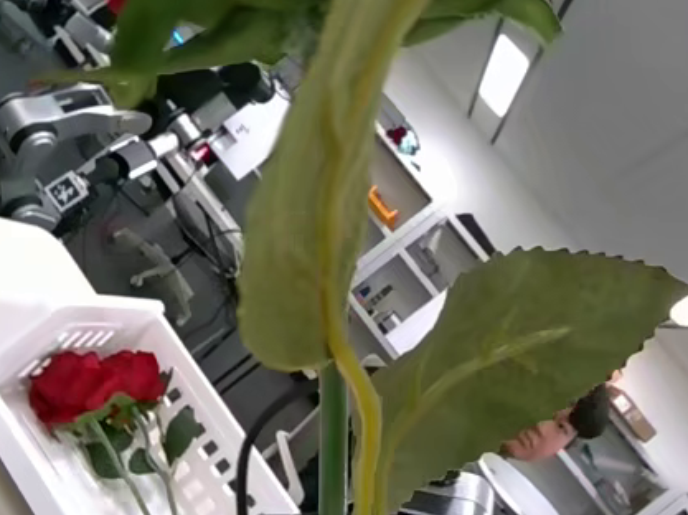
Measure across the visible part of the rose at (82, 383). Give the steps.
True size ≈ 13.7 cm
Edges: (30, 396), (157, 365)
Size in the image = √((157 − 30)² + (396 − 365)²) = 131 px
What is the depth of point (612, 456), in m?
5.62
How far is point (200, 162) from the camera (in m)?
3.23
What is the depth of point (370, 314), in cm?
566.6
